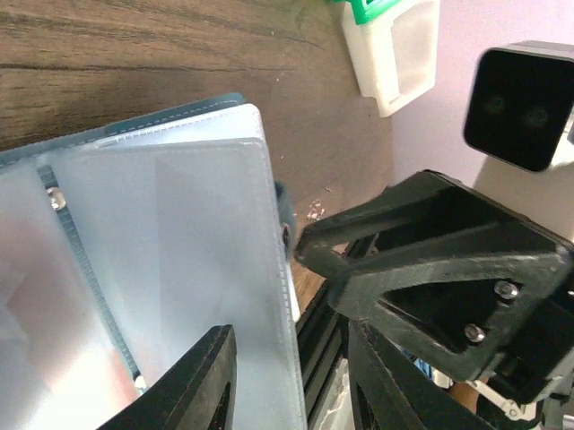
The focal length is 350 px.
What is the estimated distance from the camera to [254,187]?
0.262 ft

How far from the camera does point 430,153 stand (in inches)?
25.44

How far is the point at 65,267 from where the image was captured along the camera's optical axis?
10.2 centimetres

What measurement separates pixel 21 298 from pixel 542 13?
693 millimetres

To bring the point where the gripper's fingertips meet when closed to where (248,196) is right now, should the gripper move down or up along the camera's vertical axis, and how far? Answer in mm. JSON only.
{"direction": "up", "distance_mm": 40}

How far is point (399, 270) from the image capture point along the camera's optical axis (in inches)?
4.40

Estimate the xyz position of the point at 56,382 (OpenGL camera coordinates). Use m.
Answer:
(-0.068, -0.048, -0.102)

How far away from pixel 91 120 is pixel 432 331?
144 millimetres

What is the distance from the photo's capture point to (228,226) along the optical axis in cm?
8.5

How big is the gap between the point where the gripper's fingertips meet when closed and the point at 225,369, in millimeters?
19

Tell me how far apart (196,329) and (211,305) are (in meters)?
0.011

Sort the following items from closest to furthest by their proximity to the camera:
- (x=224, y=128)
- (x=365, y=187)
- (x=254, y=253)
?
(x=254, y=253) → (x=224, y=128) → (x=365, y=187)

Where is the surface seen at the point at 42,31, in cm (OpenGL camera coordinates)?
(-7.0, 5.3, -9.8)

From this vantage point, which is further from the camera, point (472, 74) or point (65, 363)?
point (472, 74)

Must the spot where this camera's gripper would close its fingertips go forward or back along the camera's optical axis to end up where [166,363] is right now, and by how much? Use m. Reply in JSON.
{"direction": "forward", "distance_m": 0.020}

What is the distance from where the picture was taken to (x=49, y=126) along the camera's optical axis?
0.101m

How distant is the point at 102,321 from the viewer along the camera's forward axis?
114 millimetres

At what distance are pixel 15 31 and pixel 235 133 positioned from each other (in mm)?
64

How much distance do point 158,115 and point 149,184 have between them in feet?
0.197

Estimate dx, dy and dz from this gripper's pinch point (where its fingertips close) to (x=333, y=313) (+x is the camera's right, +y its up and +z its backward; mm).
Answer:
(40, -57, -241)

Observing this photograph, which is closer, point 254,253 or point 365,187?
point 254,253

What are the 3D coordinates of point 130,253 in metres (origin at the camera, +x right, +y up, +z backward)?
(-0.046, -0.010, -0.100)

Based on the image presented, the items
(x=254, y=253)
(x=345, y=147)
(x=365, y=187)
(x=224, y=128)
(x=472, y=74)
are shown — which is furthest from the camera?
(x=472, y=74)

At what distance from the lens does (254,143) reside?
7.6 cm

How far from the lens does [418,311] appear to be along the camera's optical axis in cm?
14.3

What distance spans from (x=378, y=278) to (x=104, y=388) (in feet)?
0.321
